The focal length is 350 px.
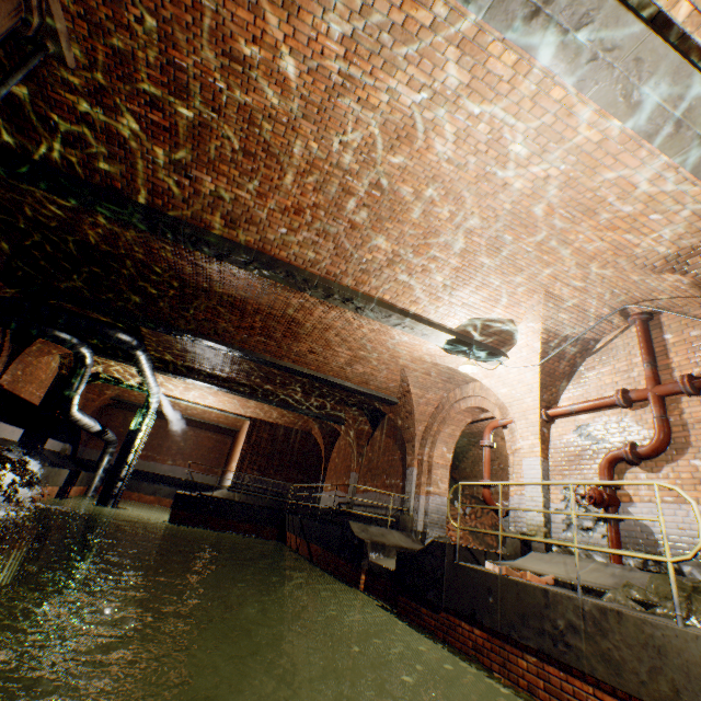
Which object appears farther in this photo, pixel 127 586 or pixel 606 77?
pixel 127 586

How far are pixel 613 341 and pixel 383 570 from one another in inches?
280

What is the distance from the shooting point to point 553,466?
24.5 feet

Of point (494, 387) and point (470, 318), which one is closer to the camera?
point (470, 318)

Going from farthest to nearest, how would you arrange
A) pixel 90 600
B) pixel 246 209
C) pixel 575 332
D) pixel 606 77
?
pixel 90 600
pixel 575 332
pixel 246 209
pixel 606 77

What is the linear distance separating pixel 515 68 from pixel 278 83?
8.50 ft

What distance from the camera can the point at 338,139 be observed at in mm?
4641

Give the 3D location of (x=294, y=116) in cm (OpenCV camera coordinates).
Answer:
(-72, -299, 448)

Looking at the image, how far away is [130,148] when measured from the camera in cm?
521

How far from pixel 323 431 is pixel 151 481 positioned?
13665 millimetres

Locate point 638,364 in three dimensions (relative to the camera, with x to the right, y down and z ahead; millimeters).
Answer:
(5383, 256, 6562)

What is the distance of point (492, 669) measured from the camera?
4852 millimetres

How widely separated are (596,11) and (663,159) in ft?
6.22

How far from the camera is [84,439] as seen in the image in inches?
926

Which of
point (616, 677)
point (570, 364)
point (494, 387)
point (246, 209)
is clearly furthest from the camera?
point (494, 387)

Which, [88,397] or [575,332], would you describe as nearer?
[575,332]

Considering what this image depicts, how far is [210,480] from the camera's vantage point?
26.9 metres

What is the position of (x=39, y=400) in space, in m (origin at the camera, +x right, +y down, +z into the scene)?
(-14.09, 2.26, 15.91)

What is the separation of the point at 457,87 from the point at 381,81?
32.1 inches

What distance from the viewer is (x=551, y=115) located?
371 cm

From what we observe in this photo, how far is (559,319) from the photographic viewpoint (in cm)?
704

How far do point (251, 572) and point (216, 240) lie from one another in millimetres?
15147

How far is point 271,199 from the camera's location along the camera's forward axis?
566cm
